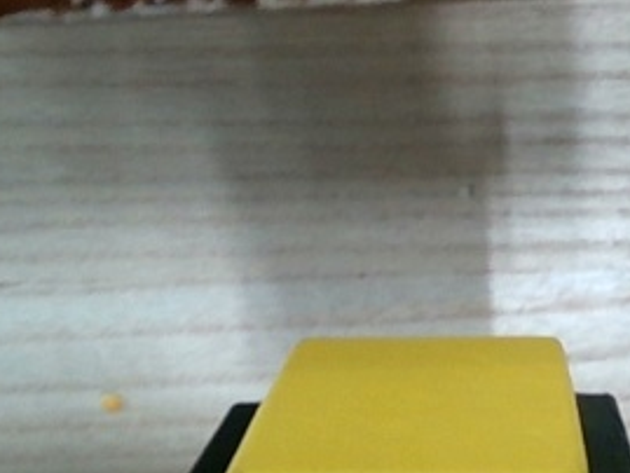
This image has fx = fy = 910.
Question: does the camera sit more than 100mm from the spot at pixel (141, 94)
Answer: yes

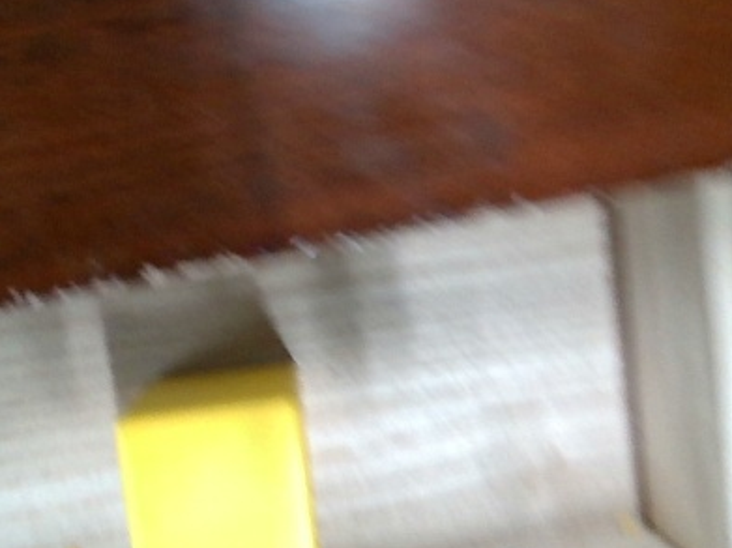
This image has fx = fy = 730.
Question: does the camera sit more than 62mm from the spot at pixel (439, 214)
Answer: yes

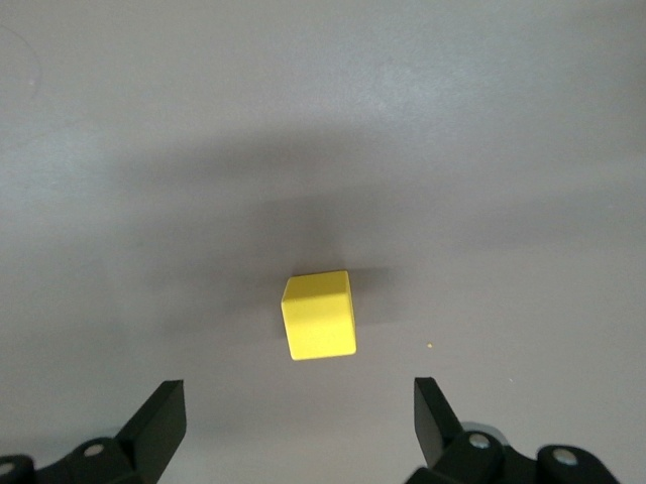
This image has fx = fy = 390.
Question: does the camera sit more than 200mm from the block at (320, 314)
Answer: yes

